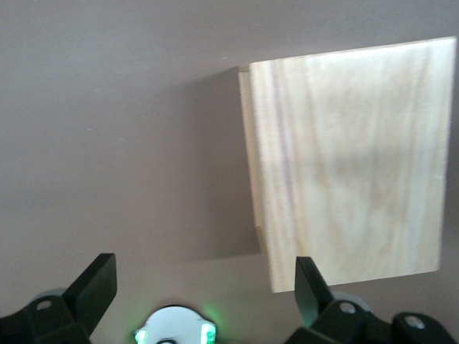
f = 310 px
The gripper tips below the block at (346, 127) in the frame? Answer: yes
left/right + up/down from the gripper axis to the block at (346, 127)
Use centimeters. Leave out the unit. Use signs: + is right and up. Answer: [16.9, 8.2]
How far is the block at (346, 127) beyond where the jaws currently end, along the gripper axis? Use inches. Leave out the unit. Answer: 9.7
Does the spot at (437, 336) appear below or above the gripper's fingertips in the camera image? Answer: below
